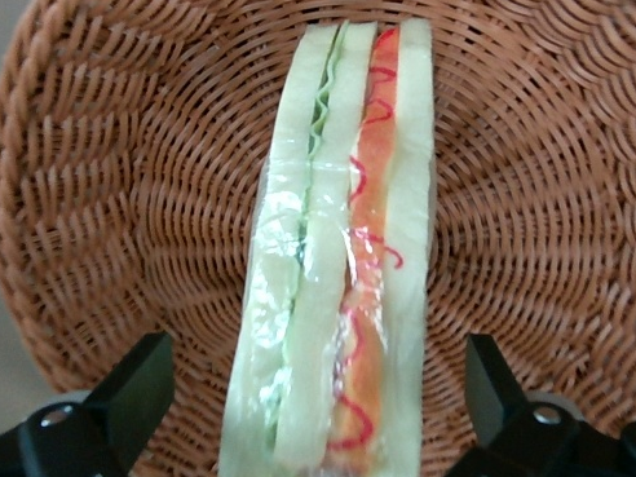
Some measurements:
Question: Quick one: fingertip distance to the sandwich located at <338, 278>? Give it in centimeters.
Answer: About 4.1cm straight-line.

Question: Quick one: fingertip distance to the reddish-brown wicker basket located at <615, 189>? Give it in centimeters.
Answer: About 13.4cm straight-line.

